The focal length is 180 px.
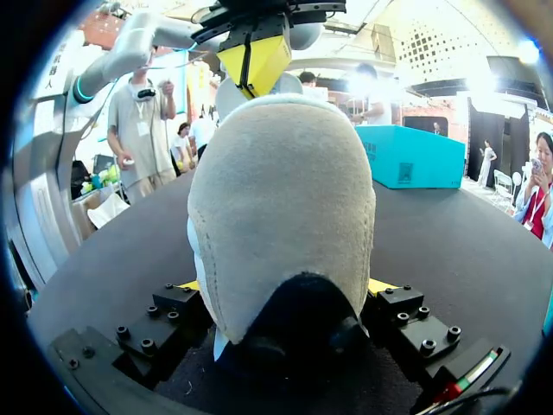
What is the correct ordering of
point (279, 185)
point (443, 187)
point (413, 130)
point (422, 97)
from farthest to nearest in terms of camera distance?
point (422, 97)
point (443, 187)
point (413, 130)
point (279, 185)

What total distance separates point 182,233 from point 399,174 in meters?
0.42

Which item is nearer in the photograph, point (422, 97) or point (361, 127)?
point (361, 127)

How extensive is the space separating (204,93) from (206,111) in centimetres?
55.2

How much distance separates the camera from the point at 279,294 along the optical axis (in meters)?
0.05

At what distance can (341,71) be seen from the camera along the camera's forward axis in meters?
4.28

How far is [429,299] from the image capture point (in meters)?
0.10

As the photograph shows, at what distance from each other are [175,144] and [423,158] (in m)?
3.42

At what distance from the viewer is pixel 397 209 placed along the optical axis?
0.26 m

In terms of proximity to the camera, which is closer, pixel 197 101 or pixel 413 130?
pixel 413 130

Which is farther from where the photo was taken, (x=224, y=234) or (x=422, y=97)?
(x=422, y=97)

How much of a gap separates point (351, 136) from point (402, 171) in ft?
1.20

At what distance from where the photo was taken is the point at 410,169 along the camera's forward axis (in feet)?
1.10

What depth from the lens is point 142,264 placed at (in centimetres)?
15.1

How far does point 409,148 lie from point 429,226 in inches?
8.06

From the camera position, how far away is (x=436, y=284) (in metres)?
0.11

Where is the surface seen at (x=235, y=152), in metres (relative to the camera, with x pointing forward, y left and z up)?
(0.053, 0.017, 0.019)

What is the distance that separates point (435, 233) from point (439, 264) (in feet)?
0.24

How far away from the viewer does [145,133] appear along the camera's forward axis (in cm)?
76.2

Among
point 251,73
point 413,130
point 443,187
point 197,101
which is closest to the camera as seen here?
point 251,73

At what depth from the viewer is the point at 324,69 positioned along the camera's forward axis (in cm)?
436.9

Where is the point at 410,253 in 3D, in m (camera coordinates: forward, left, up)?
(0.157, -0.128, -0.043)

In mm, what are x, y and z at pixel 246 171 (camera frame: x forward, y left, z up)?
(53, 13, 12)
